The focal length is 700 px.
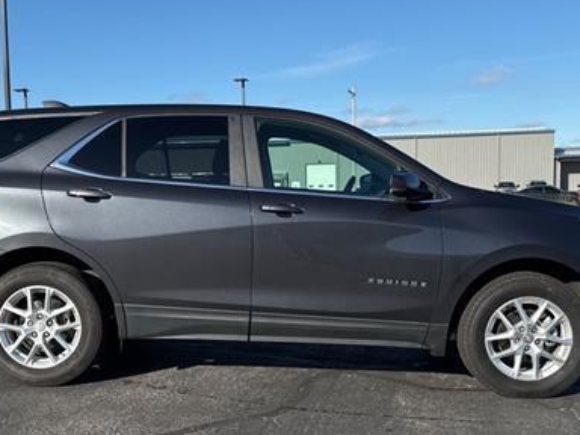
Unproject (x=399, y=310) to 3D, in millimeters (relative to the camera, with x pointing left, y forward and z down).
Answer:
(-698, 4457, 594)

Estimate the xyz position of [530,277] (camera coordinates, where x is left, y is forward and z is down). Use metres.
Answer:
(-1.53, 4.47, 0.38)

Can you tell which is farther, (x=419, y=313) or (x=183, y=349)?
(x=183, y=349)

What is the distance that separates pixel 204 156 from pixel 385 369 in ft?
6.68

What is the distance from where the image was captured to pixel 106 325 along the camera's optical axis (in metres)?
4.74

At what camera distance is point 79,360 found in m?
4.59

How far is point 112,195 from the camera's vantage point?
4.58 meters

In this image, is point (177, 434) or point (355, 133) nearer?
point (177, 434)

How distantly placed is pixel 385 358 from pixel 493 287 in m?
1.26

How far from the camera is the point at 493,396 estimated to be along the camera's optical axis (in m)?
4.53

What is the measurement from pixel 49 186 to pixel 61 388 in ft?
4.46

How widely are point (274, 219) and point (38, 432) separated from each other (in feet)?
6.17

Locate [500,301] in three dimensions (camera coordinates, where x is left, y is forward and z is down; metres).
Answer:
(-1.34, 4.45, 0.53)

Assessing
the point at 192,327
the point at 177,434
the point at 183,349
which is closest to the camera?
the point at 177,434

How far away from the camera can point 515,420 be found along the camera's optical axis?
4.11m

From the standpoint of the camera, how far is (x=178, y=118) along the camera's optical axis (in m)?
4.81

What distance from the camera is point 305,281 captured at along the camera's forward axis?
14.6 feet

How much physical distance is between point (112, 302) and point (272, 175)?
138cm

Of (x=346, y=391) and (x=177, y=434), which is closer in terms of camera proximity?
(x=177, y=434)

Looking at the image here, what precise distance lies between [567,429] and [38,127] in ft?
12.8

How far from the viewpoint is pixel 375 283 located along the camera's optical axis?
4449 mm

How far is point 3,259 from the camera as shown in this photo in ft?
15.3

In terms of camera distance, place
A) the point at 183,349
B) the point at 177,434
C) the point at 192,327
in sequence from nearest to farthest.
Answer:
1. the point at 177,434
2. the point at 192,327
3. the point at 183,349
